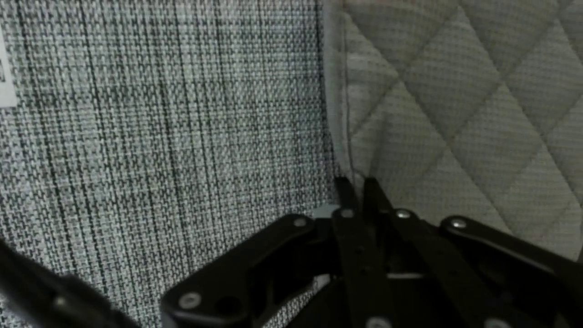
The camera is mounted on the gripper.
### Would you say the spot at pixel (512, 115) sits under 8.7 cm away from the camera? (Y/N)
N

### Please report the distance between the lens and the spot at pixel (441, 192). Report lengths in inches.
7.0 in

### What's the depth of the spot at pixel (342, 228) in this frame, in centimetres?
11.6 cm

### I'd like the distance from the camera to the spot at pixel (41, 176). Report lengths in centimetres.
14.1 cm

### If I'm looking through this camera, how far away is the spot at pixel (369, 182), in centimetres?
16.0 cm

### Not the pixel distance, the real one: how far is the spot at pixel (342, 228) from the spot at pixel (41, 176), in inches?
5.0 in

